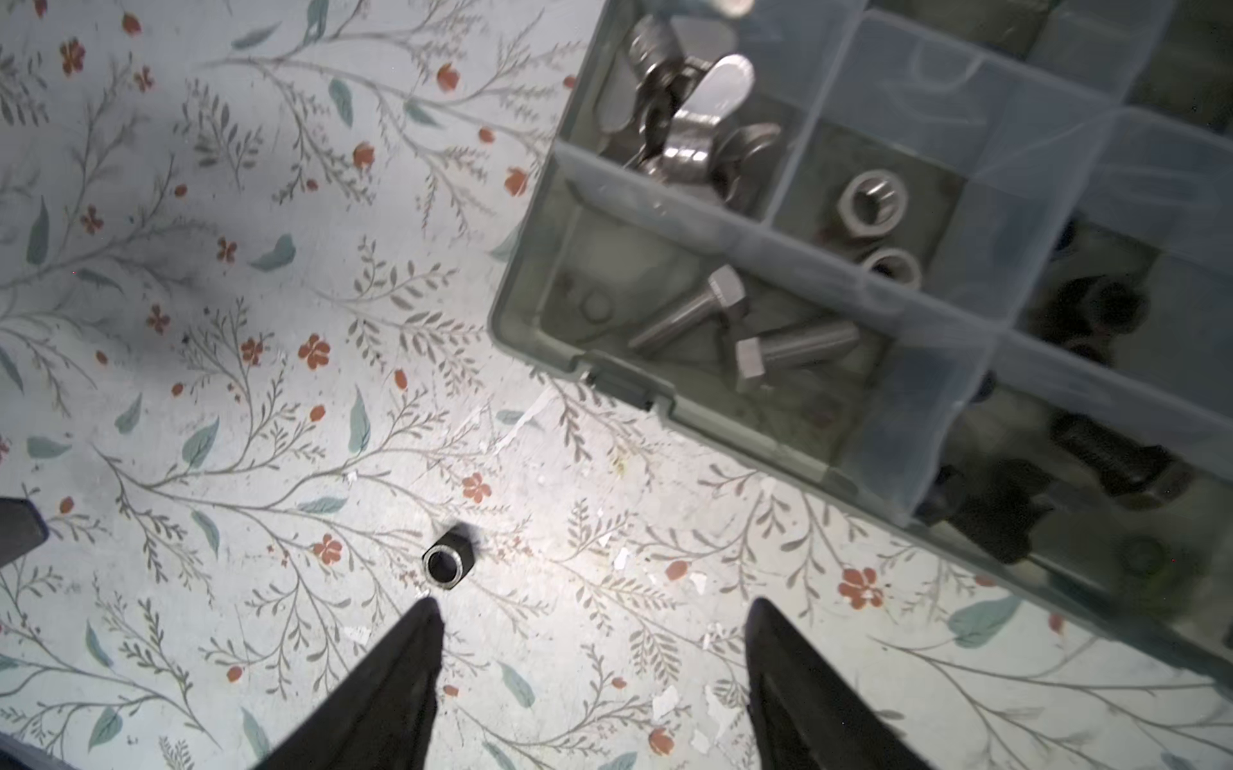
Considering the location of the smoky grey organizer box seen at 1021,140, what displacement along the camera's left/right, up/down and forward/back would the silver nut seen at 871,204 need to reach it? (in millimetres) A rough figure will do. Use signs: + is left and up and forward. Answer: (-26, 6, -36)
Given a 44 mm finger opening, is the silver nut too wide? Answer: No.
